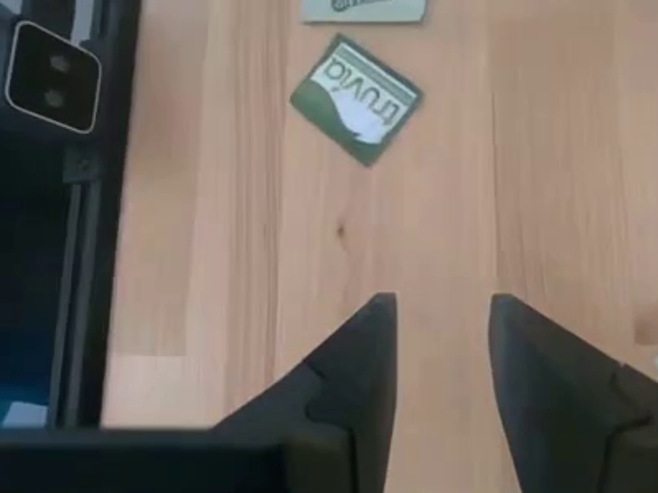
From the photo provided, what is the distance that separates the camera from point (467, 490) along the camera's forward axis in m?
0.193

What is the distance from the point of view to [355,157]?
9.04 inches

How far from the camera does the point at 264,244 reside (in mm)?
244

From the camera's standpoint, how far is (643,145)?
0.181 m

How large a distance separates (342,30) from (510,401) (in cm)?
20.0

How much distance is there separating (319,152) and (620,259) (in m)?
0.131

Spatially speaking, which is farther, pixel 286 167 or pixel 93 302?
pixel 93 302

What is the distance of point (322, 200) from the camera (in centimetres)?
23.5

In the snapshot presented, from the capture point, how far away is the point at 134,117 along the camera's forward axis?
28.9 centimetres

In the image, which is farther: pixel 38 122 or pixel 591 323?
pixel 38 122

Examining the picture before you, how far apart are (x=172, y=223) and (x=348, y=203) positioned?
93mm

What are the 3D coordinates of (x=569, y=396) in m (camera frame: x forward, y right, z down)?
(0.064, 0.030, 0.019)

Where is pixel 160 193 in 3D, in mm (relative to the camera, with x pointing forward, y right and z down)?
(274, -82, -26)

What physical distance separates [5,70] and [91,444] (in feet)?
0.850

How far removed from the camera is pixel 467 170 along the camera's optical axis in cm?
20.9

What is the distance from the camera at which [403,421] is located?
0.207m

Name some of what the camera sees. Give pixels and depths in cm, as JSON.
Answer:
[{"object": "green Truvia sachet", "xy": [357, 96], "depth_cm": 23.1}]
